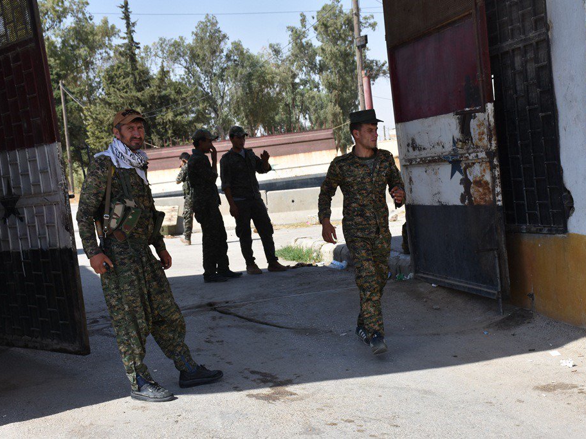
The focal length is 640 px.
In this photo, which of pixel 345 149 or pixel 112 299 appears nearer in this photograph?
pixel 112 299

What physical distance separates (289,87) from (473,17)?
159 feet

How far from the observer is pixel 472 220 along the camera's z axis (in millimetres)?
5733

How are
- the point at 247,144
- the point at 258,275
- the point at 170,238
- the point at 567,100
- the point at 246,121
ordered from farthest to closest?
the point at 246,121
the point at 247,144
the point at 170,238
the point at 258,275
the point at 567,100

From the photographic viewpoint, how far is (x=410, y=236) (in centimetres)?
676

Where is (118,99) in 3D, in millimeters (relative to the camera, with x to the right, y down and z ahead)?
(-10513, -7216, 38777)

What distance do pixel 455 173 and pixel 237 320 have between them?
8.26 ft

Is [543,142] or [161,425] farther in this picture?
[543,142]

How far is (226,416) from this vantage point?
12.7 ft

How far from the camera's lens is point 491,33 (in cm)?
565

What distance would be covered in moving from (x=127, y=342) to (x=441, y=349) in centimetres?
246

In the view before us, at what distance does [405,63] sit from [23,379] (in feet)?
15.2

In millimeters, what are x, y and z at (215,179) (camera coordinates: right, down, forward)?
(-1058, -555, 8803)

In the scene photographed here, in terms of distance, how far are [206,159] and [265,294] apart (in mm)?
2159

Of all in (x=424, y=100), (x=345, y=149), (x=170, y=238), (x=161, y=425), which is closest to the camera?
(x=161, y=425)

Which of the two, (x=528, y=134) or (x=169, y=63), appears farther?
(x=169, y=63)

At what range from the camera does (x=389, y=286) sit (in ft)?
23.0

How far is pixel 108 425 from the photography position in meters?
3.81

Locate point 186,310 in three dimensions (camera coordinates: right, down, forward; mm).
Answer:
(-1129, 966, 6795)

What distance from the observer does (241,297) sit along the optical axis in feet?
23.8

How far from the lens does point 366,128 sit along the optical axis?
16.4ft

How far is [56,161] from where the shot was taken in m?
4.77

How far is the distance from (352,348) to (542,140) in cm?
228
